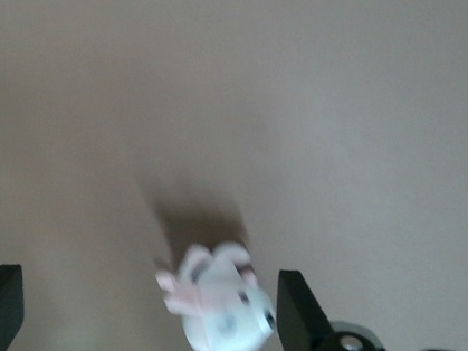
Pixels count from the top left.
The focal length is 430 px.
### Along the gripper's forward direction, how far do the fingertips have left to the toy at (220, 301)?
0.351 meters

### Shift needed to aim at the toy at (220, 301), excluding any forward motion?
0.063 meters right; 0.176 meters down

